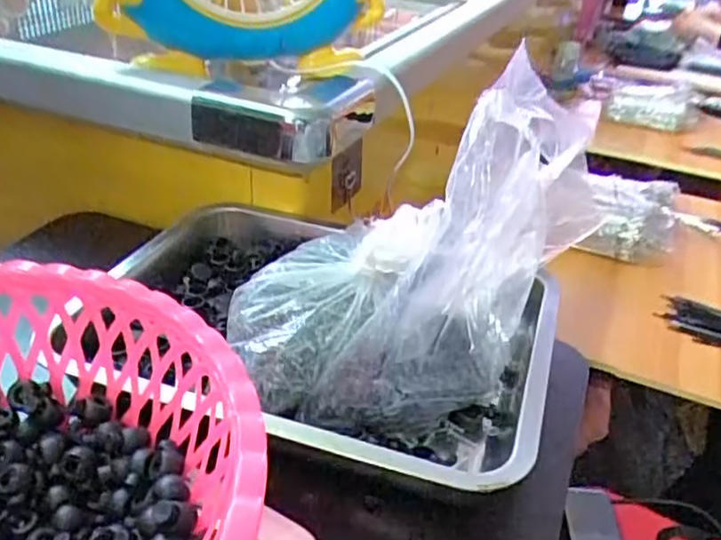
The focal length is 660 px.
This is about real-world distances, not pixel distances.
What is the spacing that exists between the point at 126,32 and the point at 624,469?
135.5cm

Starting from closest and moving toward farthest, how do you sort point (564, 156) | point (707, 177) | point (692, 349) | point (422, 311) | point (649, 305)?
1. point (422, 311)
2. point (564, 156)
3. point (692, 349)
4. point (649, 305)
5. point (707, 177)

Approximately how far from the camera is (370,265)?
0.435 metres

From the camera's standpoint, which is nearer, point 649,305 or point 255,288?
point 255,288

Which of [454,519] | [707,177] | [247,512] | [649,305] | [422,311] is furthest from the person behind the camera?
[707,177]

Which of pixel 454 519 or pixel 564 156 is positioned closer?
pixel 454 519

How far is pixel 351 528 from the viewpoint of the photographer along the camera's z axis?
0.382 meters

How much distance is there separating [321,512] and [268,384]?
0.265ft

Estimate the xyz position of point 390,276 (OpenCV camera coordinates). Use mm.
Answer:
(20, 4, 442)

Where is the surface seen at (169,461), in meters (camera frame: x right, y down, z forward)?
(-0.095, 0.095, 0.330)

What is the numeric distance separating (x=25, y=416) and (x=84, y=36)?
0.433 meters

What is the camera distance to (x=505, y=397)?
18.05 inches

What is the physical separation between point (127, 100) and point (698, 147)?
1.501 meters

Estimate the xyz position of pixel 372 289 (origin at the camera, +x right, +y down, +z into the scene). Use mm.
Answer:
(8, 13, 447)

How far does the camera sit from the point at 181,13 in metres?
0.636

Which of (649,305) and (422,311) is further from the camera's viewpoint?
(649,305)

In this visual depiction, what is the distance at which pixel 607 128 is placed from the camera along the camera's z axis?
1733mm

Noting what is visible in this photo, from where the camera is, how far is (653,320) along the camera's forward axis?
98.1cm

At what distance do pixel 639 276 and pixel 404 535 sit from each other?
0.785 metres

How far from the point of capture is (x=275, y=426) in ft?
1.177

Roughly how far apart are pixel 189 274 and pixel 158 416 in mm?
194

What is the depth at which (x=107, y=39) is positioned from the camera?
637 millimetres

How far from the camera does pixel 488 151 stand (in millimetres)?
412
